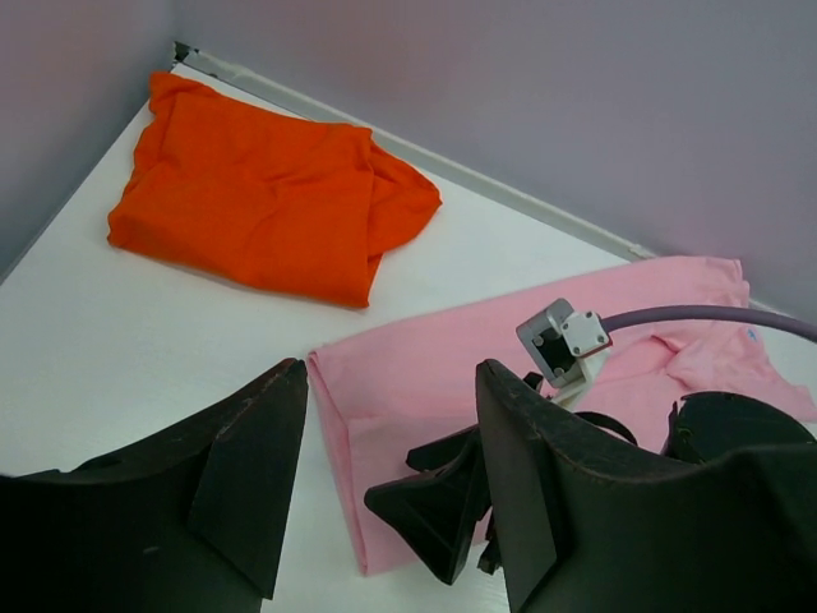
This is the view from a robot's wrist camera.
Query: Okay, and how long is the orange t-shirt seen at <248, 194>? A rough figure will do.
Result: ~27 cm
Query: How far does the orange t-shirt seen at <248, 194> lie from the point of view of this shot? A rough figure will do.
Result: ~46 cm
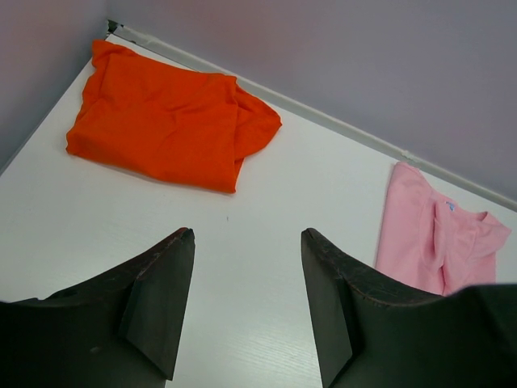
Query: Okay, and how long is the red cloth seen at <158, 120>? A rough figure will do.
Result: ~27 cm
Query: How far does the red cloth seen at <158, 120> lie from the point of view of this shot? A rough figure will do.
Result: ~45 cm
